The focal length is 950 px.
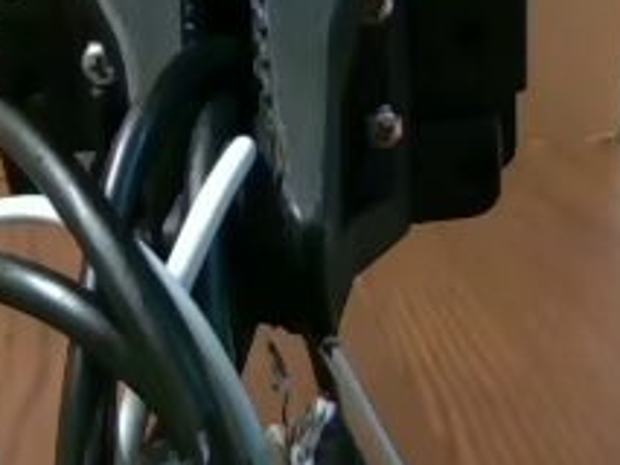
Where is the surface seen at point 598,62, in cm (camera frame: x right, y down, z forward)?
(29.3, -17.6, 98.6)

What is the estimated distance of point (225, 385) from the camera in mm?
93

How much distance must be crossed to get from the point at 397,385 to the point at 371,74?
0.482 meters

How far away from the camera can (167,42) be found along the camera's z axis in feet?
0.396

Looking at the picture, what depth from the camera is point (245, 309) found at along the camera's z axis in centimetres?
10.9

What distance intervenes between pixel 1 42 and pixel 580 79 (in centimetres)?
90.2

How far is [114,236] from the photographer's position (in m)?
0.096

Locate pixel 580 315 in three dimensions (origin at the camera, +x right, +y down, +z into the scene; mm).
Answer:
(190, 57, 698)

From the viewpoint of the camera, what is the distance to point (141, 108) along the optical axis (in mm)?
110

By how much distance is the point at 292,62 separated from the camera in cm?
11.3

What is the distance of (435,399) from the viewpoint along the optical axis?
0.603 m

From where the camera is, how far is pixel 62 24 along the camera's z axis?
0.155m

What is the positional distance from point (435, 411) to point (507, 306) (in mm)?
143

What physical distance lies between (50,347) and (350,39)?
0.563m

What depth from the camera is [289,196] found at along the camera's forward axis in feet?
0.337

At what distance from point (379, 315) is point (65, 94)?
1.779 feet

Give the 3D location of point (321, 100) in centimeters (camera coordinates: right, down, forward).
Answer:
(0.1, -1.5, 10.9)

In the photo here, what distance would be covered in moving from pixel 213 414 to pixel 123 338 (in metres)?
0.012
